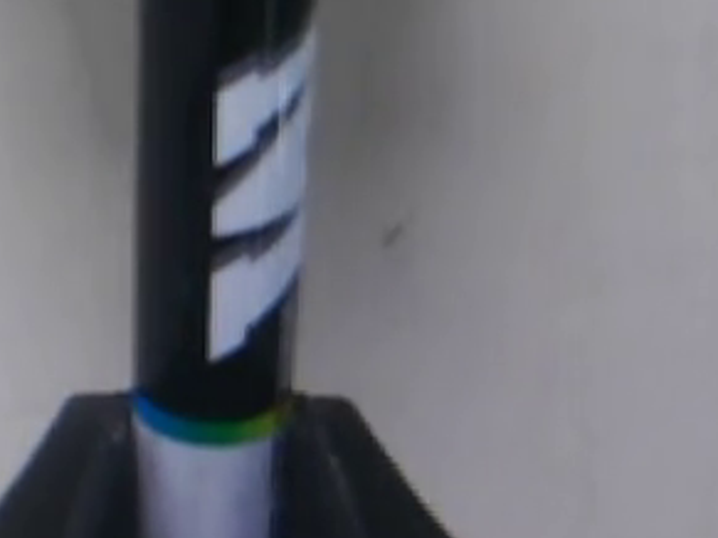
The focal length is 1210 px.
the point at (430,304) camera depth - 15.5 centimetres.
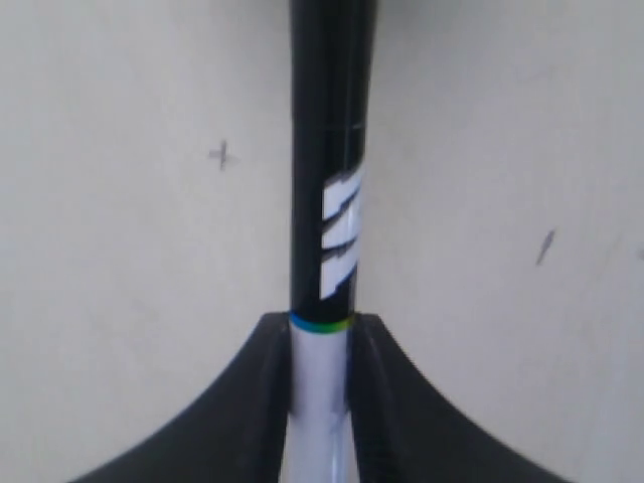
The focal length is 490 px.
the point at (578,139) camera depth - 14.5 centimetres.
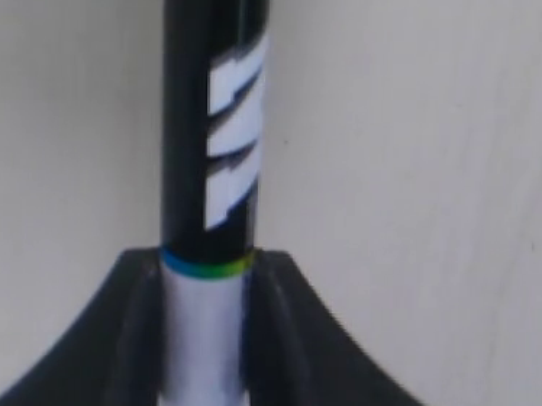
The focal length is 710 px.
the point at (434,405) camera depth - 18.5 centimetres.
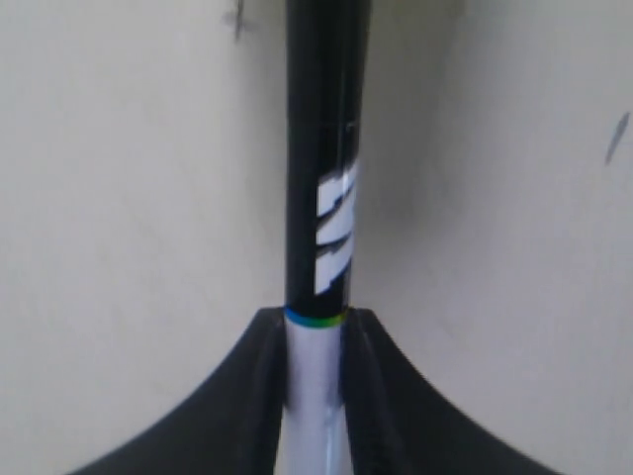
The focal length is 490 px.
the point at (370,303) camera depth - 15.5 centimetres.
